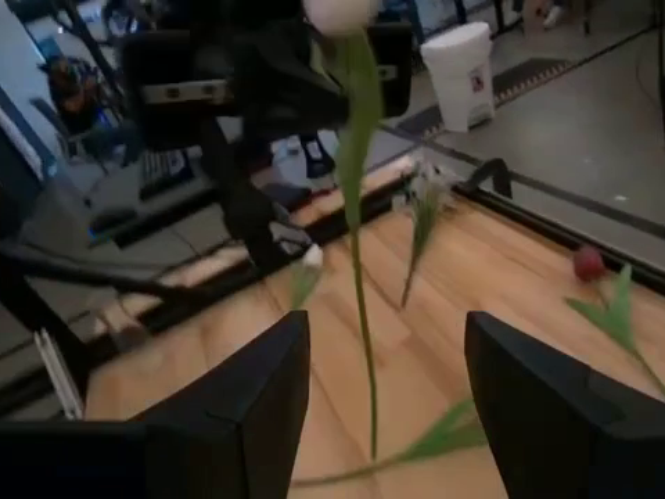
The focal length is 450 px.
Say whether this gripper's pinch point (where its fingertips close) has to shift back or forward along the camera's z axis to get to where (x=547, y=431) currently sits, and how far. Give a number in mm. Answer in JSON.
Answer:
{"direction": "back", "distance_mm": 41}

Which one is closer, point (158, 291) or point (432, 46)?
point (158, 291)

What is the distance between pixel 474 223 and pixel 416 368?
0.306 m

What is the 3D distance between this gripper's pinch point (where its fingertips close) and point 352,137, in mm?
137

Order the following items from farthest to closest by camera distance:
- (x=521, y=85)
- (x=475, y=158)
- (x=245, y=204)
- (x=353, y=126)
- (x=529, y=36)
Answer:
(x=529, y=36), (x=521, y=85), (x=475, y=158), (x=245, y=204), (x=353, y=126)

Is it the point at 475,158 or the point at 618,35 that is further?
the point at 618,35

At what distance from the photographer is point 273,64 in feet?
0.802

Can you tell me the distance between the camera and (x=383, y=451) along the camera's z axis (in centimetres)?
47.4

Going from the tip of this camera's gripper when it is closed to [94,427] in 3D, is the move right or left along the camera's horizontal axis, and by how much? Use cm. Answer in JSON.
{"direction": "left", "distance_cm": 3.4}

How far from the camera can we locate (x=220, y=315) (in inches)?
30.91

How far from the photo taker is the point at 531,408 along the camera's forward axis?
0.238ft

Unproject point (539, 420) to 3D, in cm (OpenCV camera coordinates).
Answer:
(3.3, 2.7, 7.0)

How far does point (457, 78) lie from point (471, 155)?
0.548m

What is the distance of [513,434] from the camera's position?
0.079m

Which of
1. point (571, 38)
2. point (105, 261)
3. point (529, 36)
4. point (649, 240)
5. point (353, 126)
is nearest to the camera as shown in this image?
point (353, 126)

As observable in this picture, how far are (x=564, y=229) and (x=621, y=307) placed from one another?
16.6 cm

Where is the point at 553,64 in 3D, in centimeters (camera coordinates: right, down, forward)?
(179.8, -150.6, 358.7)

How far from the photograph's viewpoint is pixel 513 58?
398.7 cm

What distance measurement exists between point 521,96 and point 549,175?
1.255 m

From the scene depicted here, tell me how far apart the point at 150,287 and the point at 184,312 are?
0.252 feet

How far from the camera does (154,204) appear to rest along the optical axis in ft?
3.859

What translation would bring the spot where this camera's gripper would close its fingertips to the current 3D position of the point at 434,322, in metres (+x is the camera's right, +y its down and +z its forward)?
(0.122, 0.078, 0.491)

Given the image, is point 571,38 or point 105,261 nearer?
point 105,261

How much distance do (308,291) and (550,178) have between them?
78.59 inches

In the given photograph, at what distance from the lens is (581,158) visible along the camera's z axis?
235.2 cm

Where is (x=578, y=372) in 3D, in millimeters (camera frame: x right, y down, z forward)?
(40, 20, 71)

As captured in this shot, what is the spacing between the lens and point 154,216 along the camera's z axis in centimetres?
114.1
